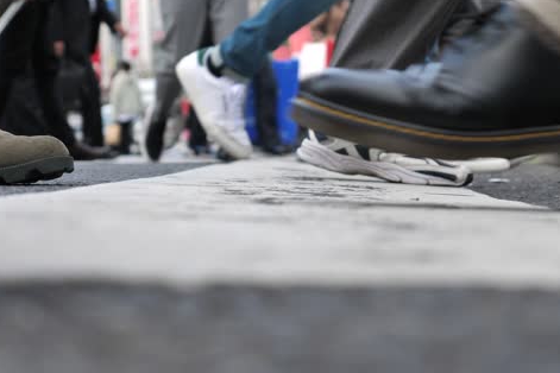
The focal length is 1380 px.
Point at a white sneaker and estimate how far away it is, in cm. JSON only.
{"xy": [381, 162], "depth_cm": 178.0}
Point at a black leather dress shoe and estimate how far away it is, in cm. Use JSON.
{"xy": [496, 102], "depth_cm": 114.2}
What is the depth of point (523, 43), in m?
1.137
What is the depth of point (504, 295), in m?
0.726
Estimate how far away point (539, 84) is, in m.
1.141
